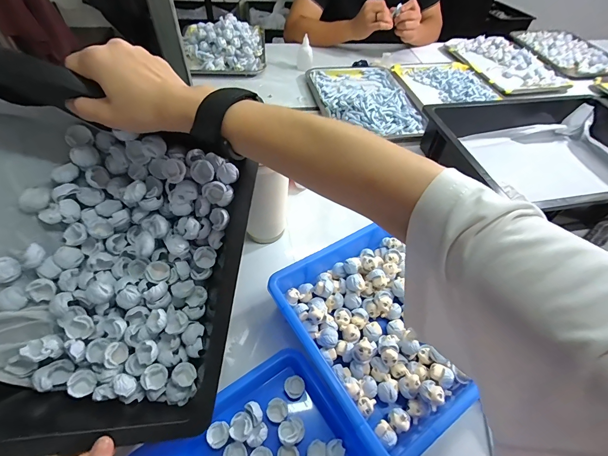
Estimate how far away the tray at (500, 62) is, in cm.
95.5
